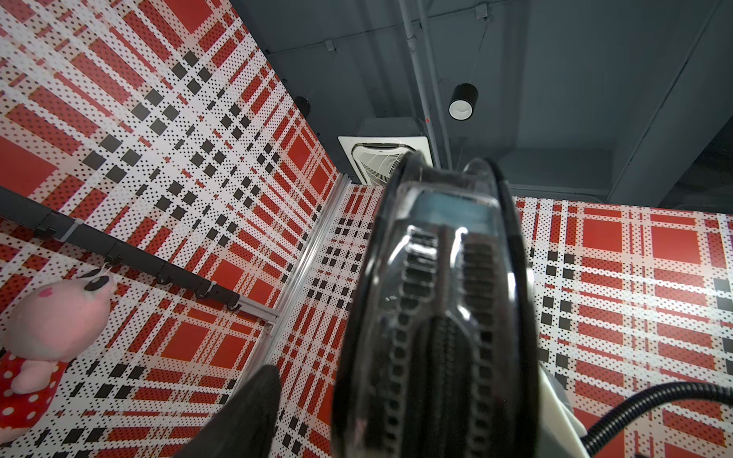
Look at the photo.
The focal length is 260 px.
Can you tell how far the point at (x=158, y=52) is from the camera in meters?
0.459

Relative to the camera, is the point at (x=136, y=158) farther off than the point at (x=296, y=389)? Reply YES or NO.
NO

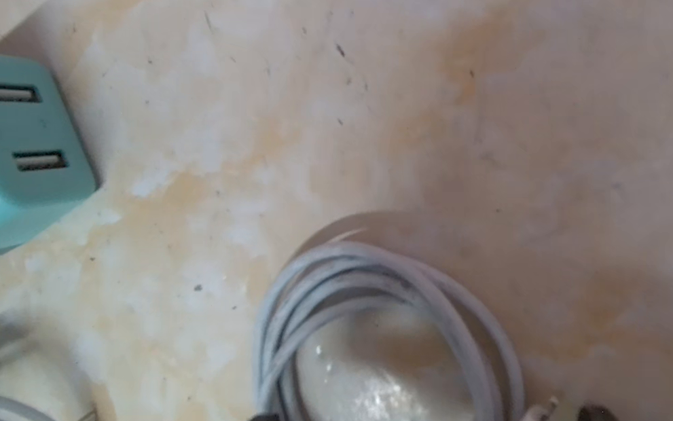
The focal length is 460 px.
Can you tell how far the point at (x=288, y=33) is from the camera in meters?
0.114

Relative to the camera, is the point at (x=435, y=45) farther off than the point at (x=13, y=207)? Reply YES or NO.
NO

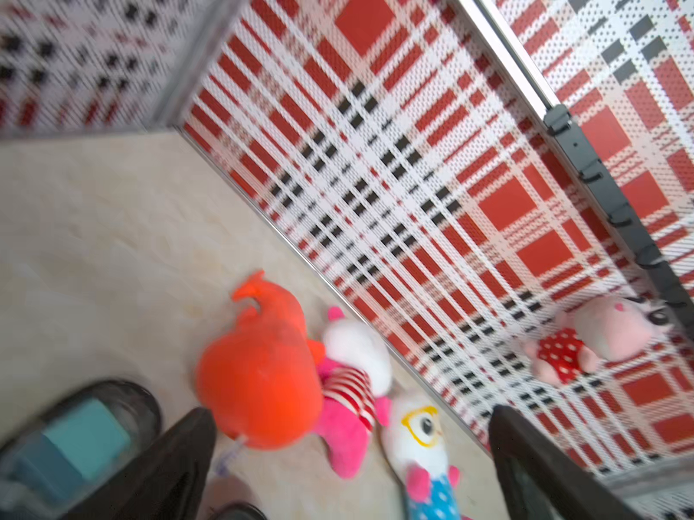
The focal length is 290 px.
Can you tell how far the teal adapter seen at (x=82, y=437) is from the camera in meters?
0.200

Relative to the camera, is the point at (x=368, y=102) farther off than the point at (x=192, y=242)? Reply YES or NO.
YES

